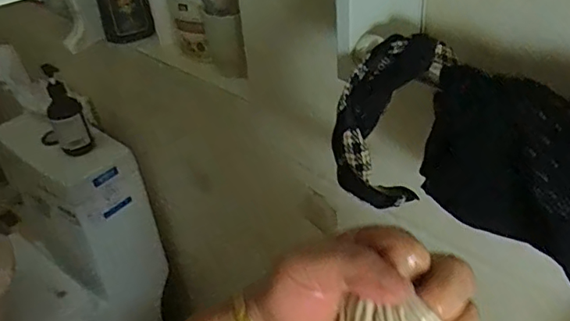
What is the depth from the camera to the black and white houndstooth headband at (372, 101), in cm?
42.9
